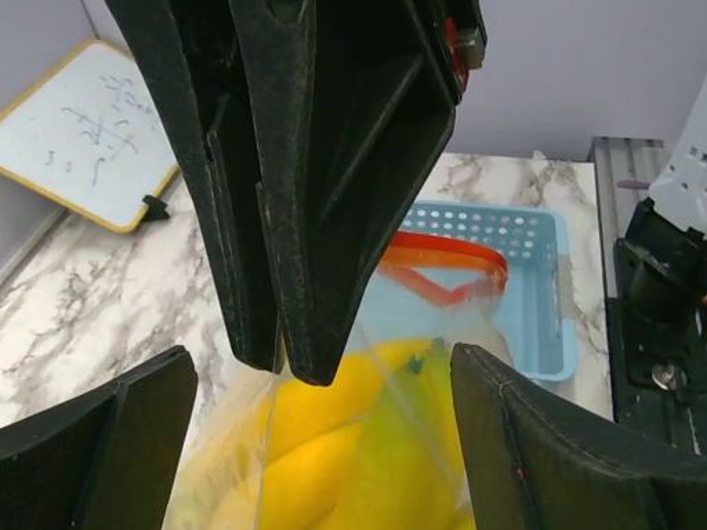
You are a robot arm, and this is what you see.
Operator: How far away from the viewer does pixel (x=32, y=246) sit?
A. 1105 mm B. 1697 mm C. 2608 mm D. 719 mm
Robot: D
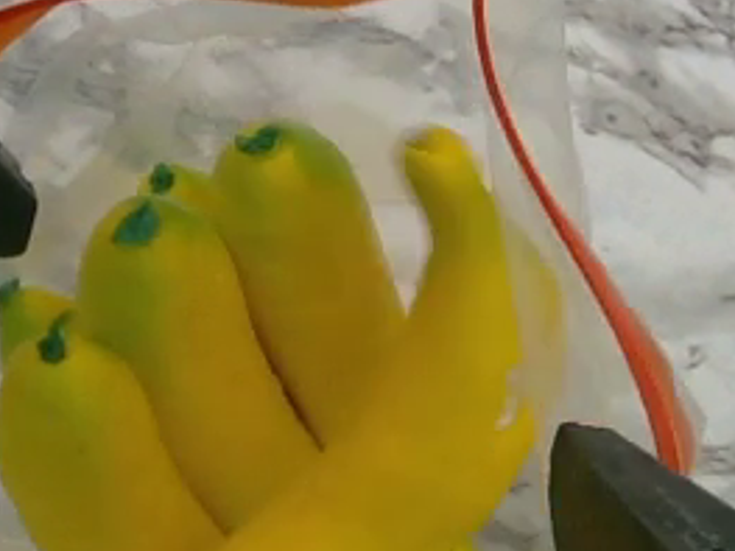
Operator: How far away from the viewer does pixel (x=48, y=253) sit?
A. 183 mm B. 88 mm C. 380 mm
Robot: C
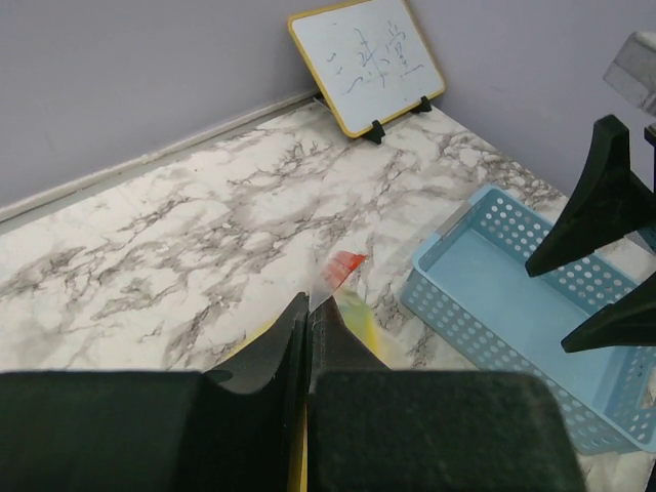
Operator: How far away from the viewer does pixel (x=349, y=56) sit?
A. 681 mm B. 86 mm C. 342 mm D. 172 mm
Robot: A
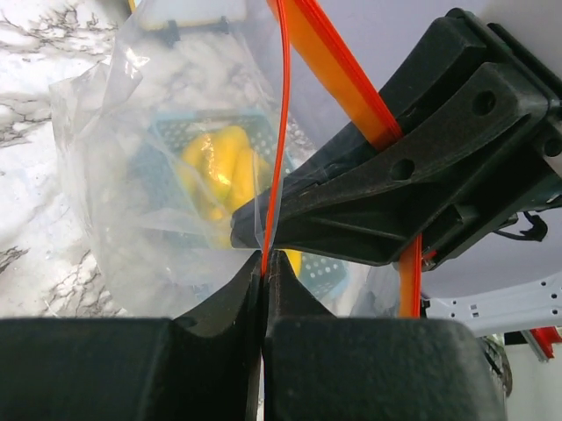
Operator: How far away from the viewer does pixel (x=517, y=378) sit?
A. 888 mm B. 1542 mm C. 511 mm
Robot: B
